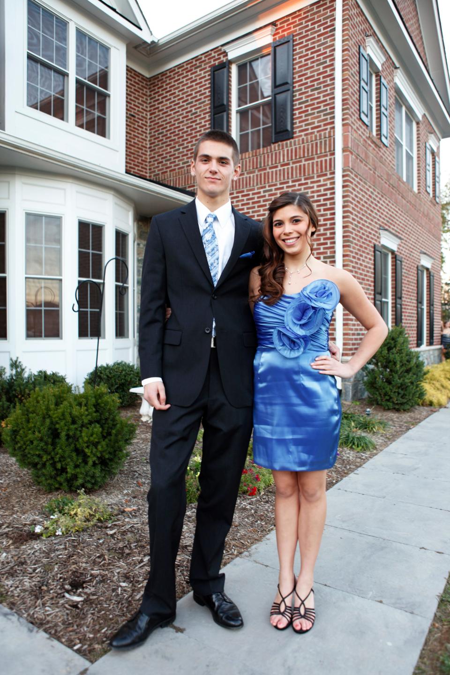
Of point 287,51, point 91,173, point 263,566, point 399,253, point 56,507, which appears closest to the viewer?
point 263,566

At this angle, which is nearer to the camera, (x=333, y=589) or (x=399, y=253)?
(x=333, y=589)

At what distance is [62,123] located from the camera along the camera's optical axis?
716 cm

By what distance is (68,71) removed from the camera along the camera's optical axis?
7.24m

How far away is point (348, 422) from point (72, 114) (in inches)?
238

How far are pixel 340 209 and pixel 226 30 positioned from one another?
4117mm

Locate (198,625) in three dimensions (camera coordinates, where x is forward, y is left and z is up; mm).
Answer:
(2135, 115, -1273)

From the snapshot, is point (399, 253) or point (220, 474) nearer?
point (220, 474)

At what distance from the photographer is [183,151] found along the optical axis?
9398 millimetres

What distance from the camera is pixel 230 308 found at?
221 centimetres

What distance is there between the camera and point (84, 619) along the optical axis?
216 cm

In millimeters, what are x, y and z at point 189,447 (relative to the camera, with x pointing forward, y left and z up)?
(2145, 160, -489)

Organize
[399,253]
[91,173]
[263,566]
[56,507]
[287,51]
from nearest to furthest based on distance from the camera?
[263,566] → [56,507] → [91,173] → [287,51] → [399,253]

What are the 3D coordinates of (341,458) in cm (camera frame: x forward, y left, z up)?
(494, -119, -124)

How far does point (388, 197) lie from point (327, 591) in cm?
823

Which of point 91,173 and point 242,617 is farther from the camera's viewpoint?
point 91,173

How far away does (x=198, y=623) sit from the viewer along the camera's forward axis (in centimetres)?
215

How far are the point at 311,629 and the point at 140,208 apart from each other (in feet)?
24.8

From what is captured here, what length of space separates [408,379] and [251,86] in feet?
18.9

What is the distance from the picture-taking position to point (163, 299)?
2.21 m

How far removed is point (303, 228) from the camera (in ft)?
7.18

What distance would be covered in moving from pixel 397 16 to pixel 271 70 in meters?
2.46

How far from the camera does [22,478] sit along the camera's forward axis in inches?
160
